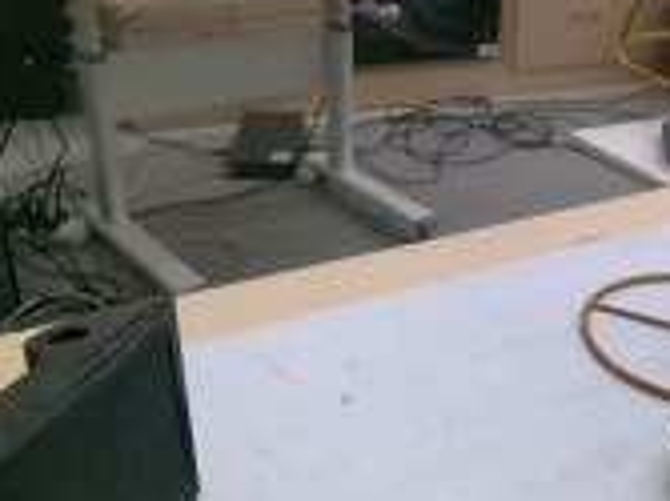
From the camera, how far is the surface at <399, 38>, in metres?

The surface at <399, 38> is at a depth of 3.12 m.

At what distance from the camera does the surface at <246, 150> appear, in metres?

The distance from the camera to the surface at <246, 150> is 2.55 m.

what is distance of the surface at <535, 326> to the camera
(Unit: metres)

The scene depth at the surface at <535, 326> is 0.55 m.

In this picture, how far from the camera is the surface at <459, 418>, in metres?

The estimated depth of the surface at <459, 418> from the camera is 0.47 m.

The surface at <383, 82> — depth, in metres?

The scene depth at the surface at <383, 82> is 3.13 m.

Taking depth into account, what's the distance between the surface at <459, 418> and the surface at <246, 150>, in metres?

The 3D distance between the surface at <459, 418> and the surface at <246, 150> comes to 2.14 m.

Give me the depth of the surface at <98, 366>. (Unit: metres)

The depth of the surface at <98, 366> is 0.08 m.

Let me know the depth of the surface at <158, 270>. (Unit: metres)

Along the camera's viewing axis, the surface at <158, 270> is 1.85 m out.

